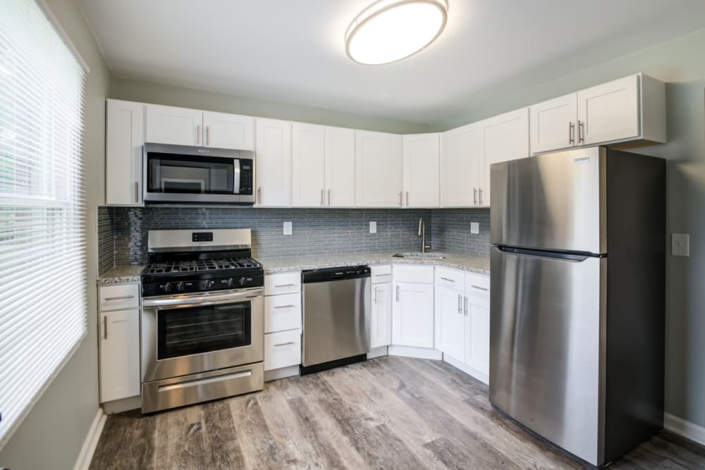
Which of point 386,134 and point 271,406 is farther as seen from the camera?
point 386,134

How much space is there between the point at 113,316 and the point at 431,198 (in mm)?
2843

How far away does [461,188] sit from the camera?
11.0 ft

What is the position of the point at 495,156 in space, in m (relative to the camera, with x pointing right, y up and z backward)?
(1.20, 0.66, -3.00)

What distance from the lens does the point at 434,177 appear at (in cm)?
360

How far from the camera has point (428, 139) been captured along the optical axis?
362 centimetres

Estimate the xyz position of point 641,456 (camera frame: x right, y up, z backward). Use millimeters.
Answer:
(1578, -1214, -1946)

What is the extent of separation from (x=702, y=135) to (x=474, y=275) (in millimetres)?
1577

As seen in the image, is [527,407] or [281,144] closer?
[527,407]

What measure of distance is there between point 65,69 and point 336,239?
2.52 meters

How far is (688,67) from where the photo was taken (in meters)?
2.13

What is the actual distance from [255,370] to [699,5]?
346 cm

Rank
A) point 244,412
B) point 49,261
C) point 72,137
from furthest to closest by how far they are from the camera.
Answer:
1. point 244,412
2. point 72,137
3. point 49,261

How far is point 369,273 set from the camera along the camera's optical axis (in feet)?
10.4

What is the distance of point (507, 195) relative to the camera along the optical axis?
2.25 meters

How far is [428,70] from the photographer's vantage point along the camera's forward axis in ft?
8.71

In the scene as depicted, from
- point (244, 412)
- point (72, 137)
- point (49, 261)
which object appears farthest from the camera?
point (244, 412)

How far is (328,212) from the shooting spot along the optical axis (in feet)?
12.2

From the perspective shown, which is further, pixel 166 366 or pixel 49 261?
pixel 166 366

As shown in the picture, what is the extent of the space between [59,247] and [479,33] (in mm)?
2494

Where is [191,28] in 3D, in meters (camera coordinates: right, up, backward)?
(-0.94, 1.21, -2.08)

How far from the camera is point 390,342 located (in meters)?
3.32

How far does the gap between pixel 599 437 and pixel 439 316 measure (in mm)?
1464
